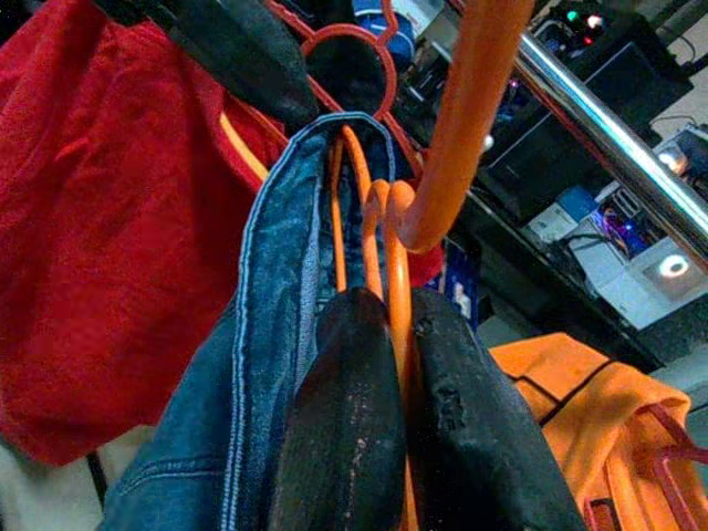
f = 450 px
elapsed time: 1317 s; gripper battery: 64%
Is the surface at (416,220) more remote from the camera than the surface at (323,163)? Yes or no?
No
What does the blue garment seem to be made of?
It seems to be made of denim.
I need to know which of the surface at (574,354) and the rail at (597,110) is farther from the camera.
surface at (574,354)
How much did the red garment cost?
The photo can't show what the red garment cost, so I can't tell.
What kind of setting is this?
It looks like an indoor space with clothes on hangers and electronic equipment in the background.
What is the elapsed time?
1317 s
